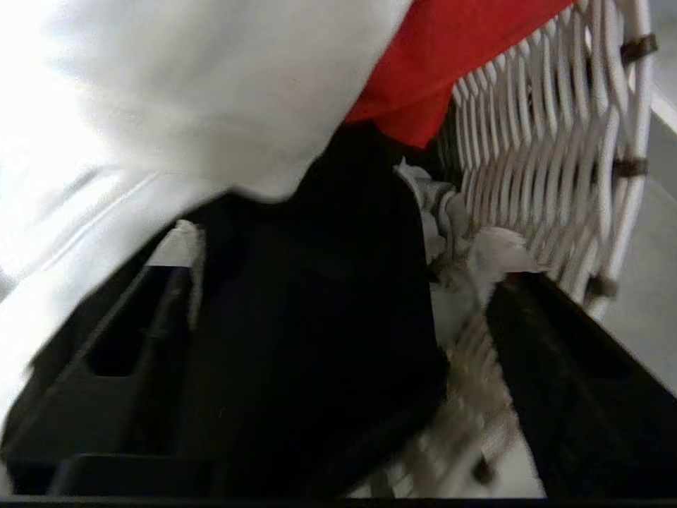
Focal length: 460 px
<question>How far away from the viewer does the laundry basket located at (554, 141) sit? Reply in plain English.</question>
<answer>By my estimate, the laundry basket located at (554, 141) is 17.7 cm from the camera.</answer>
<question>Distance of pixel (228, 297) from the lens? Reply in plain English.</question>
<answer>The estimated depth of pixel (228, 297) from the camera is 14.1 cm.</answer>
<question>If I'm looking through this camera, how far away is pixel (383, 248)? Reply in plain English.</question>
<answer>Along the camera's viewing axis, pixel (383, 248) is 16.7 cm out.</answer>
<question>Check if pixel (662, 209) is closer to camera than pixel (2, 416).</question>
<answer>Nope.</answer>
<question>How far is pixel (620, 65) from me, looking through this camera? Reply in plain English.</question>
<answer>In this image, the depth of pixel (620, 65) is roughly 15.3 cm.</answer>
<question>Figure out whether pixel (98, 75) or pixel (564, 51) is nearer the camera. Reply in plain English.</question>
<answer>For pixel (564, 51) versus pixel (98, 75), closer to the camera is pixel (98, 75).</answer>
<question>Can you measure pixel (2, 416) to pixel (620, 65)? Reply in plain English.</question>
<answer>A straight line from pixel (2, 416) to pixel (620, 65) would be 23.3 cm long.</answer>
